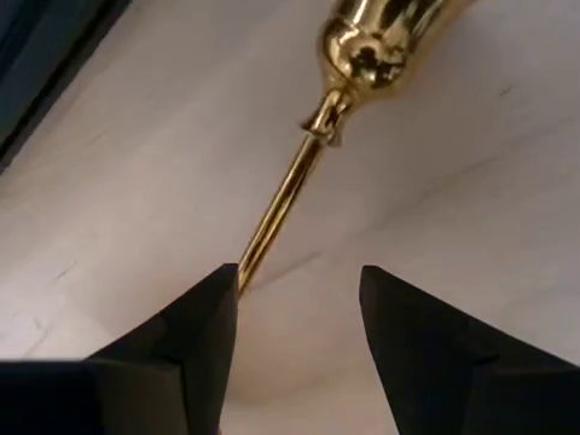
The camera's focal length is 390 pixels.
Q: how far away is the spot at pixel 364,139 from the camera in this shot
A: Roughly 11.6 cm from the viewpoint.
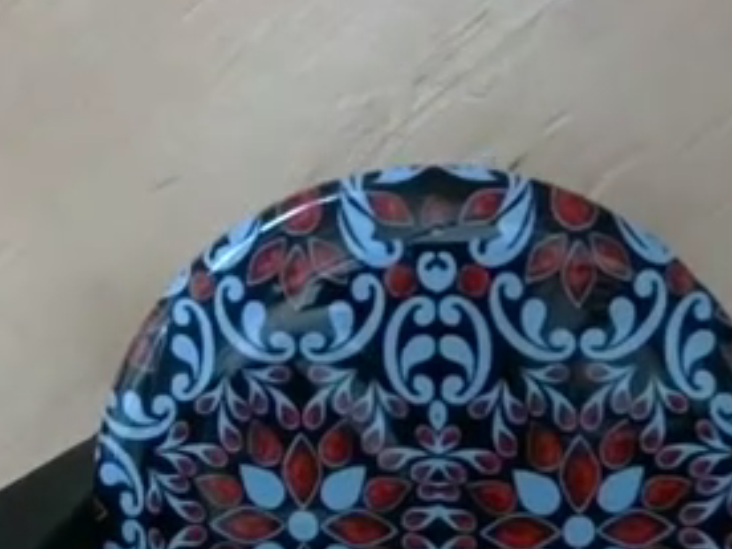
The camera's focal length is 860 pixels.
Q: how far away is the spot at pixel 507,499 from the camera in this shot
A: Roughly 7.6 cm from the viewpoint.
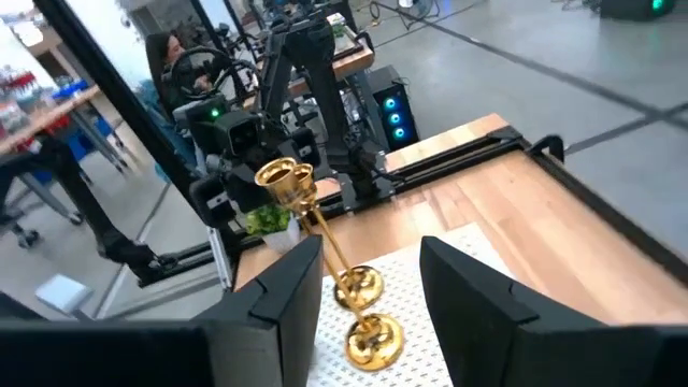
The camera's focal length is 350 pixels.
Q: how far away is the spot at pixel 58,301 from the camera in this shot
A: Roughly 109.3 cm from the viewpoint.
